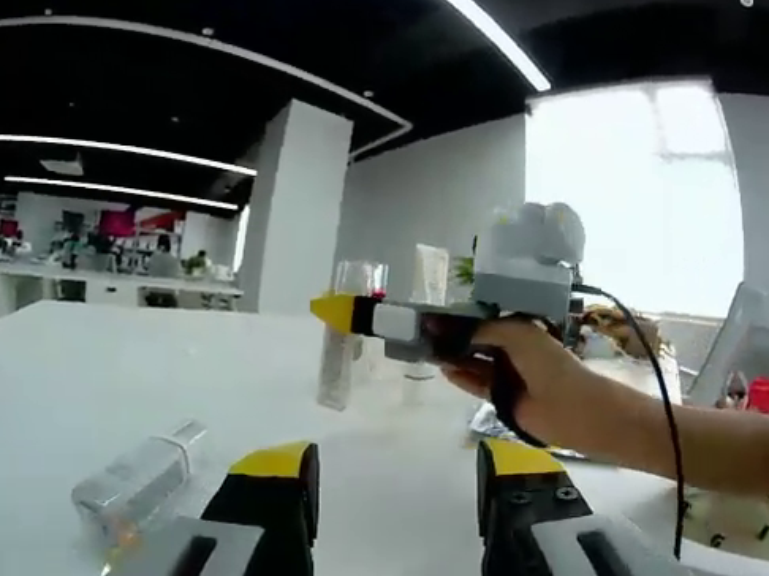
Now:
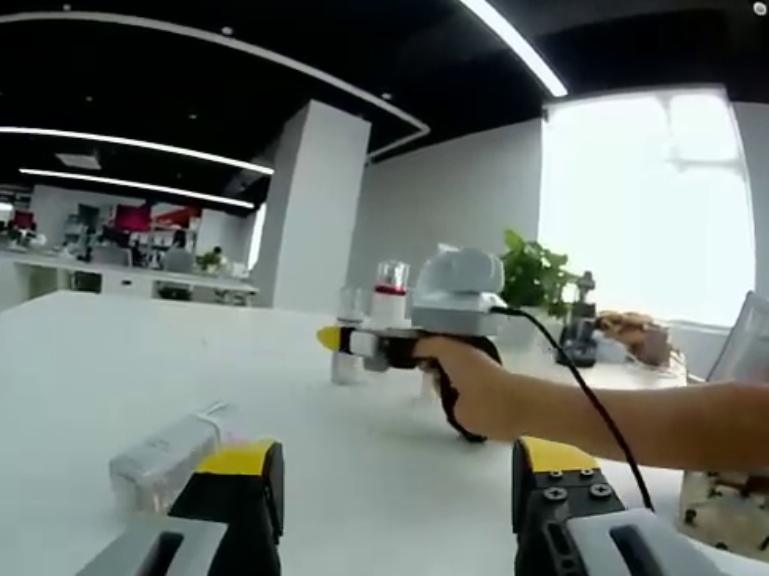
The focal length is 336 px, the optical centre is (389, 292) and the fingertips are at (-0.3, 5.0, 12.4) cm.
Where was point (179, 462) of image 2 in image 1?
[141, 490]
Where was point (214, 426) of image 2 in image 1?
[181, 447]
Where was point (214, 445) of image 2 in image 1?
[182, 468]
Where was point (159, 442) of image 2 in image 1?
[120, 468]
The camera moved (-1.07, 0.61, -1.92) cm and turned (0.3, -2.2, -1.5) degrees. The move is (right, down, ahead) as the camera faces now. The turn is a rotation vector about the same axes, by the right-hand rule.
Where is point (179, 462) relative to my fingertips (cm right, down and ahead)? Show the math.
In image 1: (141, 490)
Lens distortion: too large to triangulate
Depth ≈ 13.2 cm
Right of the camera ≈ -10.9 cm
Down from the camera ≈ 8.8 cm
Offset = (right, down, depth) - fingertips = (-10.9, 8.8, 13.2) - (-0.3, 5.0, 12.4) = (-10.6, 3.8, 0.8) cm
If I closed now, would that point be between the fingertips? no
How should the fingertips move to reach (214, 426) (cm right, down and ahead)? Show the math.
In image 1: (181, 447)
Lens distortion: too large to triangulate
Depth ≈ 18.3 cm
Right of the camera ≈ -11.3 cm
Down from the camera ≈ 8.6 cm
Offset = (right, down, depth) - fingertips = (-11.3, 8.6, 18.3) - (-0.3, 5.0, 12.4) = (-11.0, 3.6, 5.9) cm
If I closed now, would that point be between the fingertips? no
